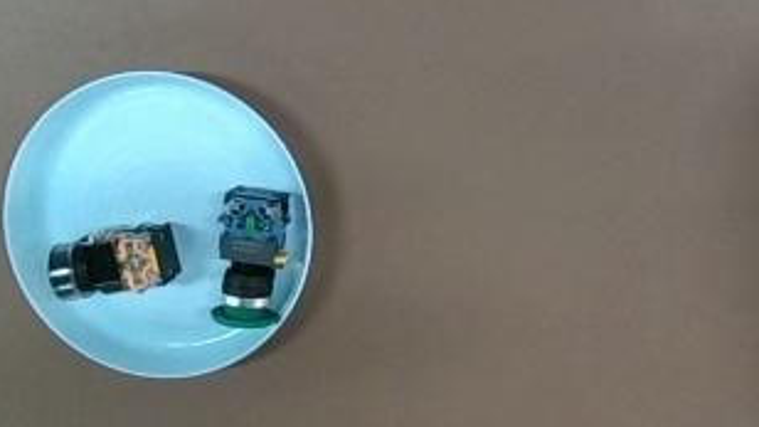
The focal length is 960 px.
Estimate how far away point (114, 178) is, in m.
0.572
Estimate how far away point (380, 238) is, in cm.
57.2
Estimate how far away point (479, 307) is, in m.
0.574
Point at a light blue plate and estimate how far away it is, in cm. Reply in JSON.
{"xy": [129, 149], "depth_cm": 56.9}
